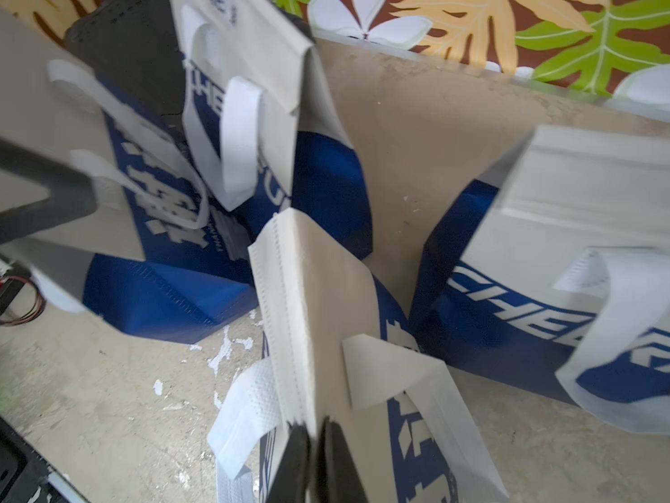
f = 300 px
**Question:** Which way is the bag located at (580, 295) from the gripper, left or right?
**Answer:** Right.

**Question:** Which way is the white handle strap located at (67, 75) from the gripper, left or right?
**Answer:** Left.

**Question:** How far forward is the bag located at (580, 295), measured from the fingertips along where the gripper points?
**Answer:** ~7.5 centimeters.

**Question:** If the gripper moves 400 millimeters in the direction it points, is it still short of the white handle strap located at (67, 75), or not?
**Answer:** No.

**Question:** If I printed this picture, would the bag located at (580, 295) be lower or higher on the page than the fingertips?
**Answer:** Higher.

